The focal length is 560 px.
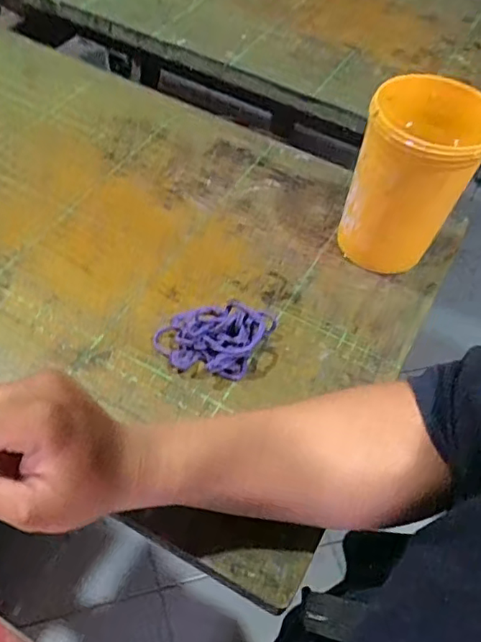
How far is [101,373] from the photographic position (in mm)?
392

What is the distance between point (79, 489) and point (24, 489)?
1.02 inches

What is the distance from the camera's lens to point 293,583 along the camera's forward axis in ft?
1.038

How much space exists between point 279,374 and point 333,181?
0.245 m

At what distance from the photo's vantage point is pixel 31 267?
0.447m

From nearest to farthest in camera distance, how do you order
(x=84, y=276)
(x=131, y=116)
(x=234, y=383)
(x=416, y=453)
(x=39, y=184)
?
(x=416, y=453) < (x=234, y=383) < (x=84, y=276) < (x=39, y=184) < (x=131, y=116)

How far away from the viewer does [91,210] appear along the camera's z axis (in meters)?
0.499

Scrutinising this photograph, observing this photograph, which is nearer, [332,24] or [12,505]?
[12,505]

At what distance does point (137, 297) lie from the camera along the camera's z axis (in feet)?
1.448

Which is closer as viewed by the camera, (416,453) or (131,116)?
(416,453)

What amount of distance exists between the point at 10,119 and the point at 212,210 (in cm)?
22.8

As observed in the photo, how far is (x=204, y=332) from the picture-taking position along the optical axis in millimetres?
403

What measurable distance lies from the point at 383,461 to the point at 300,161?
0.363 metres

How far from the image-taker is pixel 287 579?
31.7cm

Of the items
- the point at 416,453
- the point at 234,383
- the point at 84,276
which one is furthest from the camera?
the point at 84,276

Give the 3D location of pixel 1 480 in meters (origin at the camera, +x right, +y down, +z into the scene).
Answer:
(-0.114, 0.076, 0.255)

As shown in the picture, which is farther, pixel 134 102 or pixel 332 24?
pixel 332 24

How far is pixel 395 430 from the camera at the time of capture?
0.320m

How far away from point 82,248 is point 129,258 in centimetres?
4.0

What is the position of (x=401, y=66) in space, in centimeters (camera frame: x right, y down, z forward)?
(19.6, -30.8, 75.0)

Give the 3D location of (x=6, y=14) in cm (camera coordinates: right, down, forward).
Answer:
(-33.8, -43.6, 84.9)

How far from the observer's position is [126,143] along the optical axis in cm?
56.7

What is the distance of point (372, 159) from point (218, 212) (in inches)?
5.99
